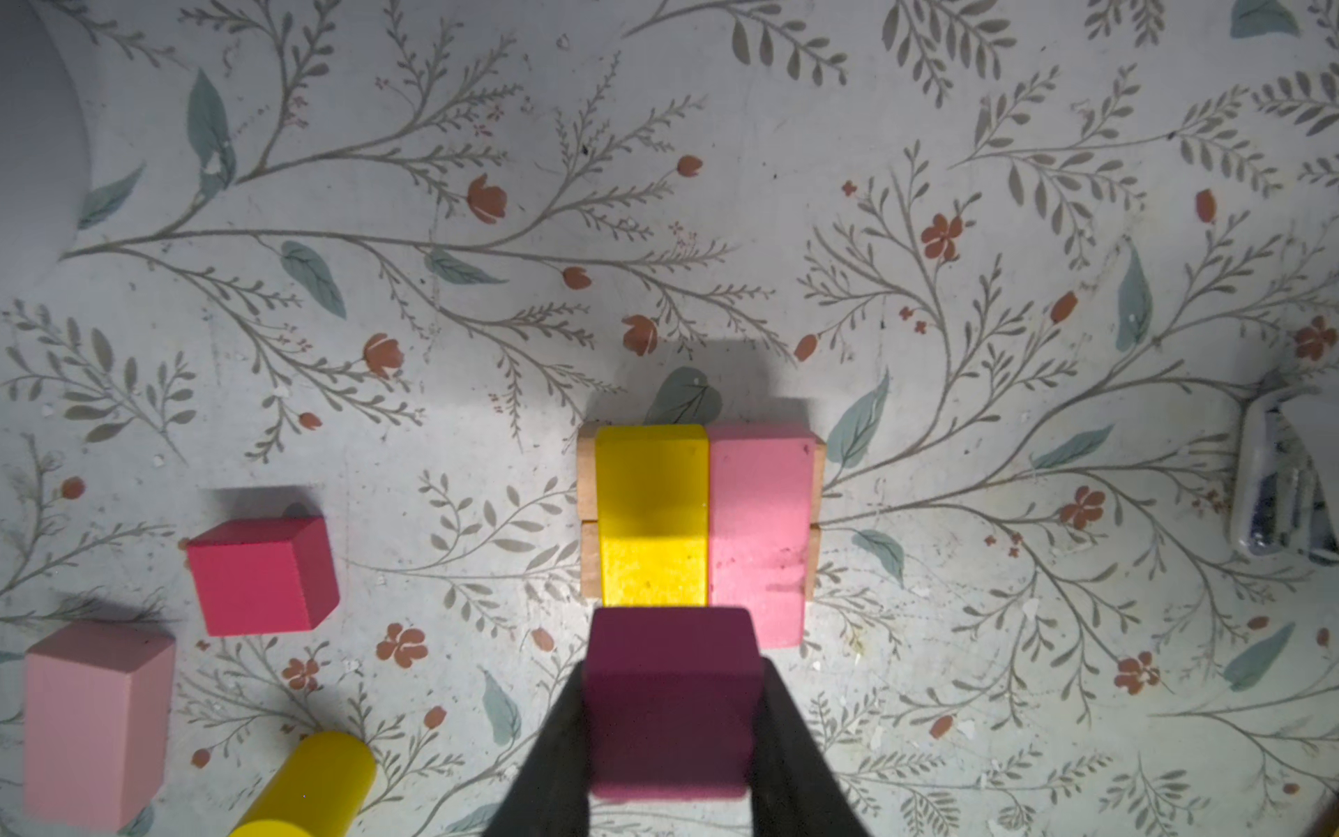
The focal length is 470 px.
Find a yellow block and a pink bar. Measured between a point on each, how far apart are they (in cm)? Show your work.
Yellow block: pixel (648, 460), depth ≈ 12.4 cm
Pink bar: pixel (760, 455), depth ≈ 12.5 cm
Gap across the image ≈ 3.0 cm
Depth gap = 12.5 − 12.4 = 0.1 cm
Distance = √(gap across the image² + depth gap²) = √(3.0² + 0.1²) = 3.0 cm
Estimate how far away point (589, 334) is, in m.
0.144
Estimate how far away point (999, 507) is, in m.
0.166
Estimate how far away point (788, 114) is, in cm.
13.5
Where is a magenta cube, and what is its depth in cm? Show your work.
Location: (671, 690)
Edge pixels: (584, 704), (757, 704)
Apparent size = 757 − 584 = 173 px
Actual size ≈ 2.9 cm
Distance from the camera = focal length × actual size ÷ apparent size = 470 × 2.9 ÷ 173 = 7.9 cm
